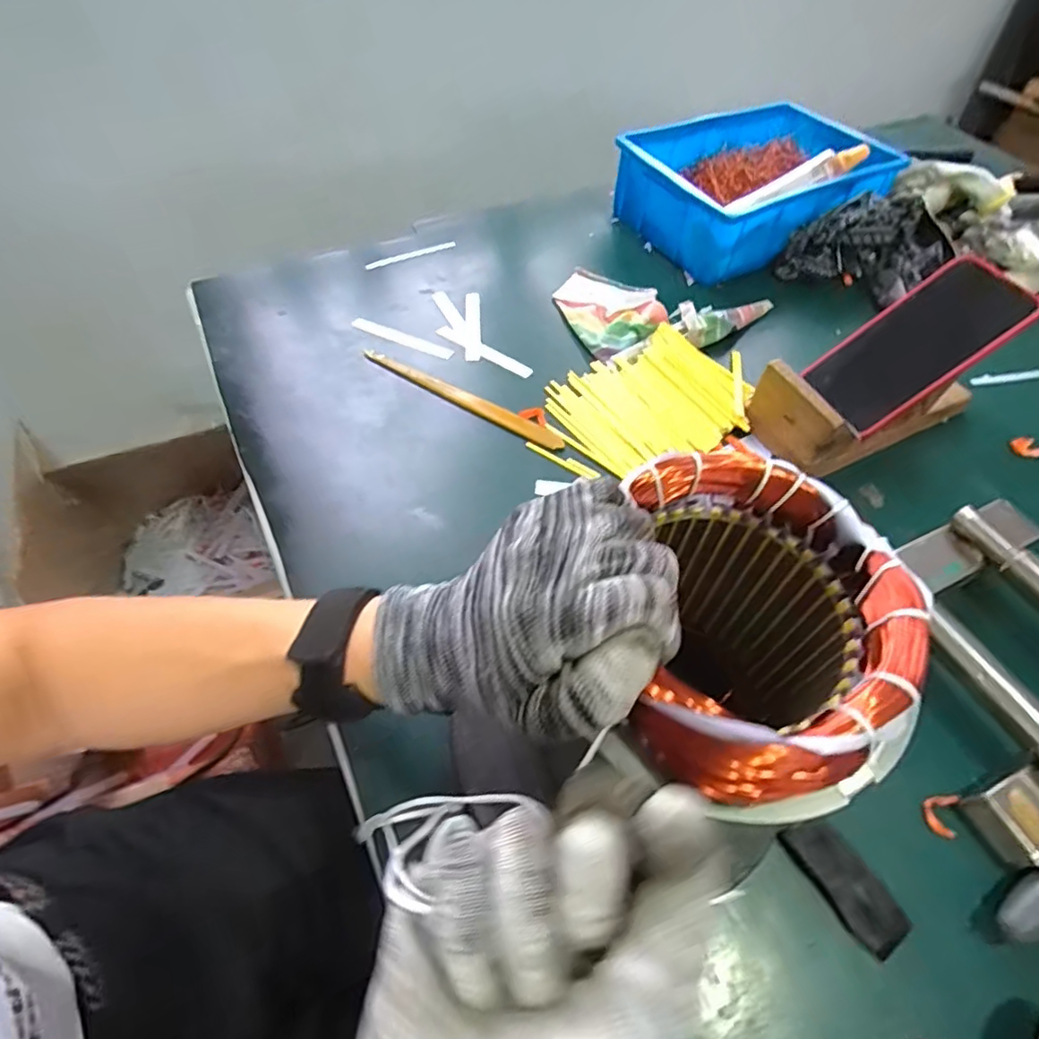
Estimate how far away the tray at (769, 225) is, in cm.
70.3
